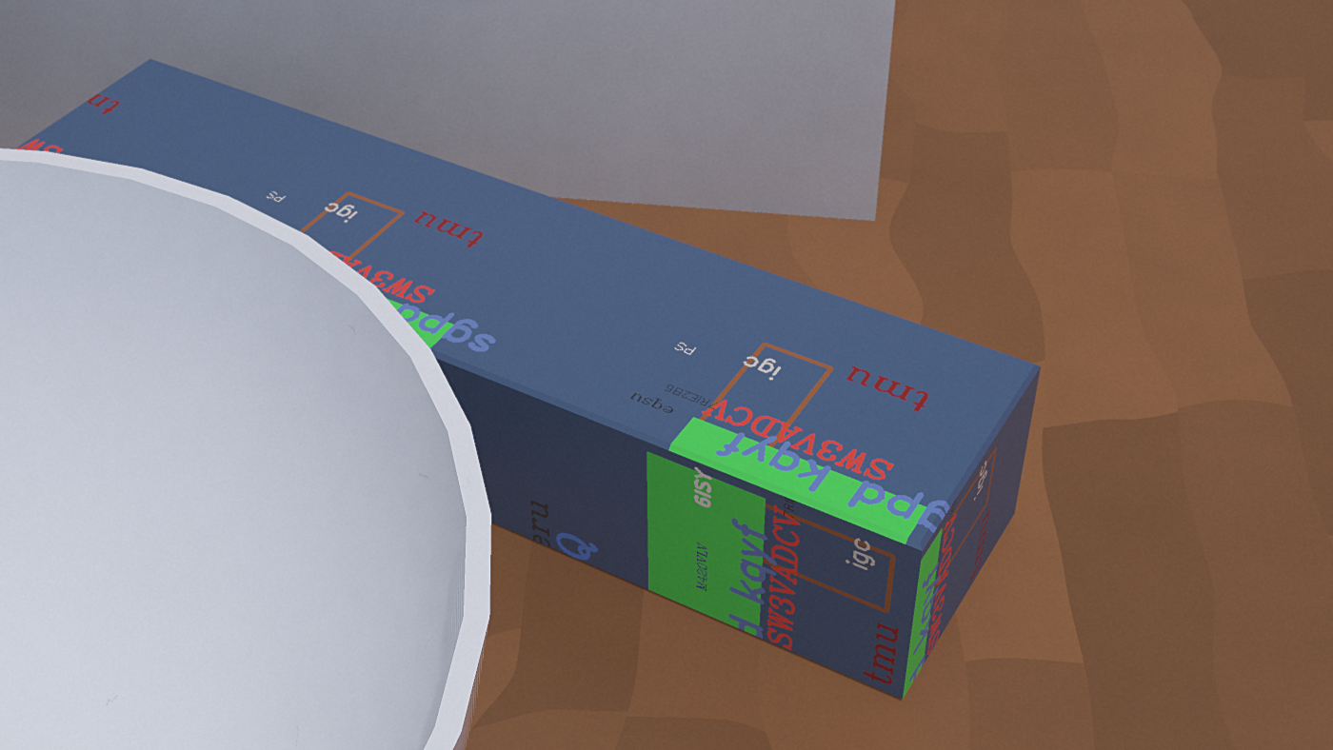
The estimated distance from the box at (640, 380) to the spot at (1148, 605) is 10 cm.
The box at (640, 380) appears at a camera distance of 30 cm.
The z-distance from the camera to the spot at (324, 498) is 27 cm.
Ranking the spot at (1148, 605) and the spot at (998, 340) by depth, the farther comes out as the spot at (998, 340).
Relative to the camera, the spot at (642, 246) is deeper than the spot at (324, 532) by 6 cm.
The camera sees the spot at (146, 542) at a depth of 29 cm.
